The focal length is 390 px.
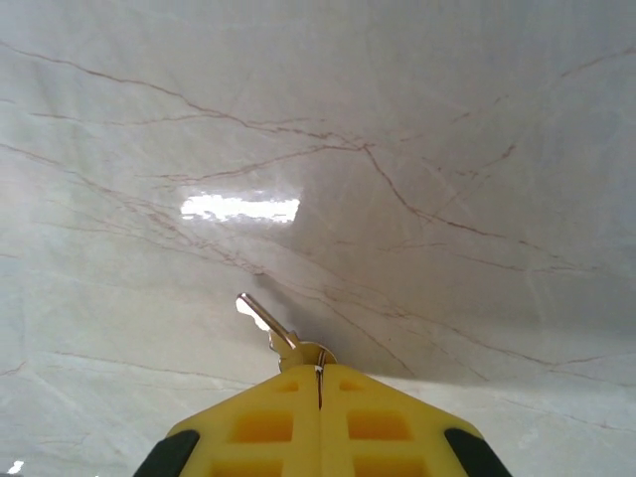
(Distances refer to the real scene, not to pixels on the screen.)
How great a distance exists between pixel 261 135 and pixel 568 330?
74 millimetres

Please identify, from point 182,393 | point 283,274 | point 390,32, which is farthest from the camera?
point 182,393

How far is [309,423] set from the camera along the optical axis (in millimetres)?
66

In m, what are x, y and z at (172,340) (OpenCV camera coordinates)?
(-0.040, 0.029, 0.110)

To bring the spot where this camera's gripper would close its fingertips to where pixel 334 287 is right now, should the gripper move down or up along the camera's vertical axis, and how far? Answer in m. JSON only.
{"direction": "up", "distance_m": 0.024}

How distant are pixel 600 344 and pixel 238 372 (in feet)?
0.291

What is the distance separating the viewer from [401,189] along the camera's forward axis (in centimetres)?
7.3

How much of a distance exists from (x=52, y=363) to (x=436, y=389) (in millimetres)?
125

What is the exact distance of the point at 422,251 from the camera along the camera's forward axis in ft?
0.258

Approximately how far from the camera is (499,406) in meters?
0.096

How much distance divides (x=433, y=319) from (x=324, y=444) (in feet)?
0.128

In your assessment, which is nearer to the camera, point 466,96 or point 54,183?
point 466,96

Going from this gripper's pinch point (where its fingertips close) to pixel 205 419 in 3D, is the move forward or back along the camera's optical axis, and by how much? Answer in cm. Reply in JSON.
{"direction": "back", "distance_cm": 2.5}

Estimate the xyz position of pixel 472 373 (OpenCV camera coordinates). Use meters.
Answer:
(0.038, 0.032, 0.092)

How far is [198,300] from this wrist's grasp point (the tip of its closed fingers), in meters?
0.037

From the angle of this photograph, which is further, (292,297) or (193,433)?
(292,297)

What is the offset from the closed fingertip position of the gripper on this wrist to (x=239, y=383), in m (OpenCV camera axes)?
(-0.023, 0.007, 0.021)

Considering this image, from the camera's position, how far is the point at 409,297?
8.5cm

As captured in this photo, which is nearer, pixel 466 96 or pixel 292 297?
pixel 466 96

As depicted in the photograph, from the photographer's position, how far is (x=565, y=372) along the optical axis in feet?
0.282

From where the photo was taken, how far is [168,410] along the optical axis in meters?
0.131

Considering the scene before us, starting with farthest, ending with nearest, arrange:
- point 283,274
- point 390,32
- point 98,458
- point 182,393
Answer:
1. point 98,458
2. point 182,393
3. point 283,274
4. point 390,32

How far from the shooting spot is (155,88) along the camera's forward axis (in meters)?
0.073

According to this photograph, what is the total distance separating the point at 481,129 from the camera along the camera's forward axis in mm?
65

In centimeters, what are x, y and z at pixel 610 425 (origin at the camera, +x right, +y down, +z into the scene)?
(7.0, 4.4, 9.1)

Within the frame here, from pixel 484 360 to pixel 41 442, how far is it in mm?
184

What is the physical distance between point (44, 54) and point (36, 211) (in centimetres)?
4.0
